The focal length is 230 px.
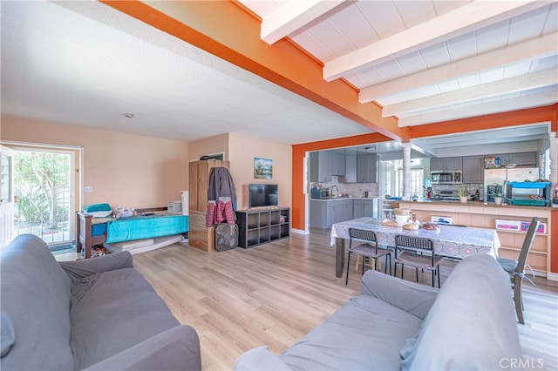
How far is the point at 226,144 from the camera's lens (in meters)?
5.09

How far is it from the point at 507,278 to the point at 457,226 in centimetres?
181

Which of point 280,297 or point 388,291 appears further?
point 280,297

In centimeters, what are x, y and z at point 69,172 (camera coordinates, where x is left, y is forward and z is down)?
(421, 464, -25)

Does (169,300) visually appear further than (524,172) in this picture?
No

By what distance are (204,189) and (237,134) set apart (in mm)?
1436

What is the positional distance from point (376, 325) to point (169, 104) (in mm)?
3524

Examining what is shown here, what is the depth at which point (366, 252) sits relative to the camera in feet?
9.62

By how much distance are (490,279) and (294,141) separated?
16.8ft

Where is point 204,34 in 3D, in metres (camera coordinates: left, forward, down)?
(0.43, 1.35, -0.88)

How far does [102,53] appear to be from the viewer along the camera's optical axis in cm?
203

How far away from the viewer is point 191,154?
6.17 m

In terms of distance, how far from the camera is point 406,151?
456 centimetres

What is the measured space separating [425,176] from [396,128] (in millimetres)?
4667

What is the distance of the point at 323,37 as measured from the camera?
185 centimetres

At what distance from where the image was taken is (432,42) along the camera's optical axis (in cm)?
170

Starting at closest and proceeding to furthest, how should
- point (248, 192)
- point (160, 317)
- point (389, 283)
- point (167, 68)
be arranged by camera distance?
point (160, 317) < point (389, 283) < point (167, 68) < point (248, 192)

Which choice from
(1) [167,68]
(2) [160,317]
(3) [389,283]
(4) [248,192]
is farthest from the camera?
(4) [248,192]

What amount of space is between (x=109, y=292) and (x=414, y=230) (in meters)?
3.17

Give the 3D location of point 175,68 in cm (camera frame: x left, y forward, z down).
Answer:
(102, 229, -116)

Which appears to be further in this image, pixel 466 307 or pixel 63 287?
pixel 63 287

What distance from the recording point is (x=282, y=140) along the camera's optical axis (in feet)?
19.4

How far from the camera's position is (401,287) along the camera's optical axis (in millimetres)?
1738
